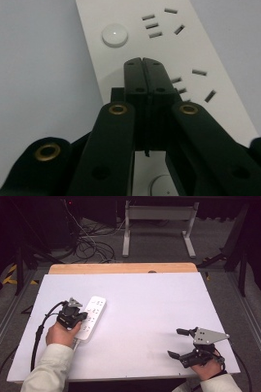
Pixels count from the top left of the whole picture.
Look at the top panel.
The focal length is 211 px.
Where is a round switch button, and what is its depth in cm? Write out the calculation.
Pixel: (114, 34)
Edge pixels: (102, 35), (127, 35)
Apparent size = 127 - 102 = 25 px
True size ~ 1.4 cm
Depth = focal length * true size / apparent size = 211 * 1.4 / 25 = 11.8 cm
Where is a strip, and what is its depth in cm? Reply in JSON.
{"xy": [135, 4], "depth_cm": 13.0}
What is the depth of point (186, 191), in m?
0.067
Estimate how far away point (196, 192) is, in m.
0.061
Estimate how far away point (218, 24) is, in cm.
16.0
